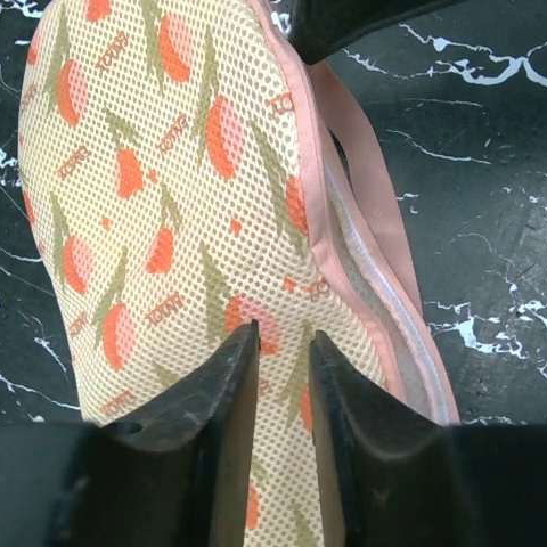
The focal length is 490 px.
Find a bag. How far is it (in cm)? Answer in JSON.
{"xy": [211, 228], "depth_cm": 19.9}
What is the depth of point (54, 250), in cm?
24.5
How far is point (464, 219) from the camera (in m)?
0.246
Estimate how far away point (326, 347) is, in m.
0.122
